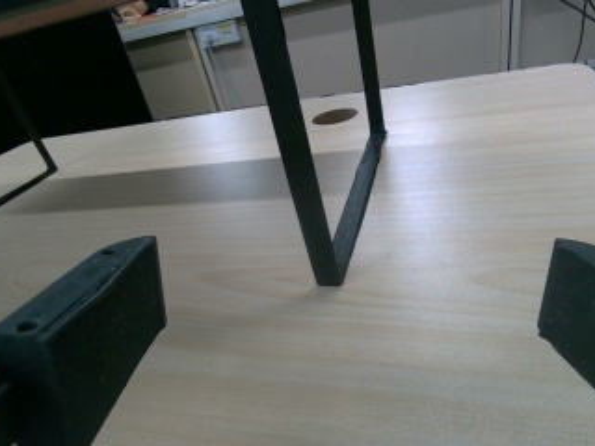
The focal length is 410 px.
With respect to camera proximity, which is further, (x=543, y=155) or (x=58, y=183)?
(x=58, y=183)

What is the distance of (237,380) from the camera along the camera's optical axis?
194mm

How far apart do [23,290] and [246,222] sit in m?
0.17

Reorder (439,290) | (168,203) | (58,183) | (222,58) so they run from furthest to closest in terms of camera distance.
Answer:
(222,58) → (58,183) → (168,203) → (439,290)

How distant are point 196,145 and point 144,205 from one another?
150mm

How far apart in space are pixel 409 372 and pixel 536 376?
51 millimetres

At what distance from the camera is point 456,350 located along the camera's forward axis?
0.591 feet

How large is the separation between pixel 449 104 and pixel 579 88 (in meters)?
0.13

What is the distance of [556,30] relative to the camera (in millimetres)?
1220

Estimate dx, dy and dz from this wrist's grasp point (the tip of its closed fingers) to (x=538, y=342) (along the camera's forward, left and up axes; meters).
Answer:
(0.062, -0.093, -0.046)

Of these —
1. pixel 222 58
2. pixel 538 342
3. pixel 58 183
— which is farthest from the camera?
pixel 222 58

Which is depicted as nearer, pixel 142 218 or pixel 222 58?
pixel 142 218

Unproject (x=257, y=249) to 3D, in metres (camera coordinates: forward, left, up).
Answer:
(0.287, 0.028, -0.019)

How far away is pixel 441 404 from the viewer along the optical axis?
0.16 meters

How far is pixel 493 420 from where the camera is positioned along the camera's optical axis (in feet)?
0.49

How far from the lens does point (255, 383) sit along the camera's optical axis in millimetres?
190

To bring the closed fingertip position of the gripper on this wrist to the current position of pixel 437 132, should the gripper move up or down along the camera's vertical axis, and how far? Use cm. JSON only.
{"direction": "up", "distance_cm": 9.5}

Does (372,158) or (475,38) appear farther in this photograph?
(475,38)

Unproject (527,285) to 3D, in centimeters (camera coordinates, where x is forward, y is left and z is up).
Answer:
(20.4, -11.9, -3.2)

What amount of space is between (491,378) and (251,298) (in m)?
0.14

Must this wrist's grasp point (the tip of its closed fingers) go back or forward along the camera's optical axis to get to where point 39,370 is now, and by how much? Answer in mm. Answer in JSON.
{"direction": "back", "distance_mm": 52}

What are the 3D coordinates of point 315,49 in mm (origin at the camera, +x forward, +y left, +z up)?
(1538, -69, 663)

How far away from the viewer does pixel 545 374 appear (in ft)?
0.53

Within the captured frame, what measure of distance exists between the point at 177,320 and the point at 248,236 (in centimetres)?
8.6

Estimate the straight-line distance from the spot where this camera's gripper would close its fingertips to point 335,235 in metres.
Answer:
0.16

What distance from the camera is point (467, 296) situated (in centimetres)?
20.6

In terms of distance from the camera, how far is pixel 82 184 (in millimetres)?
487
